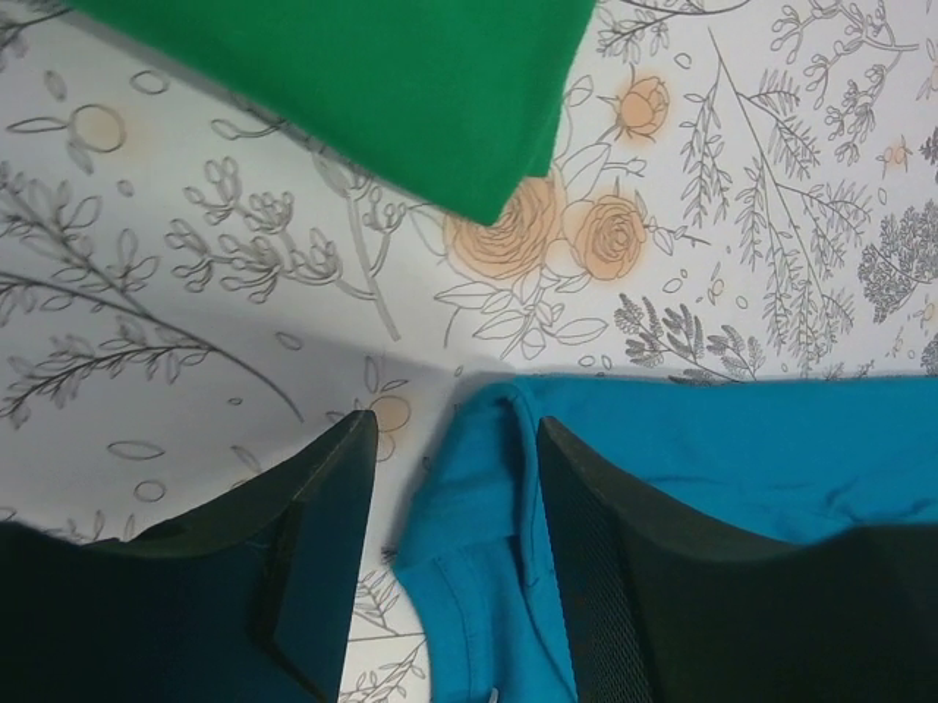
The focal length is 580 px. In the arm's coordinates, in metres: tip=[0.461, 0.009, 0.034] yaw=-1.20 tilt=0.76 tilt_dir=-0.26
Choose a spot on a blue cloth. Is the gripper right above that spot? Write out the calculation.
Blue cloth: pixel (796, 462)
Spot straight below the gripper: (421, 403)
Gap right in the image ≈ 0.172 m
Gap up in the image ≈ -0.054 m
Image right, in the arm's axes = (cos(yaw), sin(yaw)) = (cos(-1.20), sin(-1.20)) = (0.362, -0.932)
Image up, in the arm's axes = (-sin(yaw), cos(yaw)) = (0.932, 0.362)
Move = gap right · image right + gap up · image up = 0.172 · (0.362, -0.932) + (-0.054) · (0.932, 0.362) = (0.012, -0.180) m
New position = tip + move = (0.461, 0.009) + (0.012, -0.180) = (0.473, -0.171) m
Length of the move = √(0.012² + (-0.180)²) = 0.180 m
Lined up (within 0.02 m)? 0.180 ≥ 0.02, so no
